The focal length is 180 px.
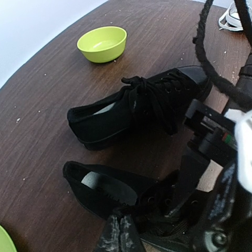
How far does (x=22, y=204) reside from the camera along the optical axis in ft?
0.76

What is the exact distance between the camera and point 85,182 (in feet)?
0.63

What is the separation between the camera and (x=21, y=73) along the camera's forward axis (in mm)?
430

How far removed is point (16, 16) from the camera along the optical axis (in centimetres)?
38.6

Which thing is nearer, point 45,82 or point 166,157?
point 166,157

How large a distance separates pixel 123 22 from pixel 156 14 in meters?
0.12

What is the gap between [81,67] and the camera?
393 mm

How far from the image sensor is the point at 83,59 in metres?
0.41

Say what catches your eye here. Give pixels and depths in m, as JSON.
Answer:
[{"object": "green bowl", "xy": [102, 44], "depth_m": 0.402}]

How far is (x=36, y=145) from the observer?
0.29 meters

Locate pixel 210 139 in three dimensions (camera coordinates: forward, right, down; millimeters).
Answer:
(103, 54, 8)

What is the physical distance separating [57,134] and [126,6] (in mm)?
565

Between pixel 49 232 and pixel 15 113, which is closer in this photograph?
pixel 49 232

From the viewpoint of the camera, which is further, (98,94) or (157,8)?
(157,8)

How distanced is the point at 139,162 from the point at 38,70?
1.212 ft

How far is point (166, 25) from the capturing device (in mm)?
457

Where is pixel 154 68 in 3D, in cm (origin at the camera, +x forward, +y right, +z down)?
(35.4, 6.0, -12.0)

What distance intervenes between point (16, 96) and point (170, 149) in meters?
0.38
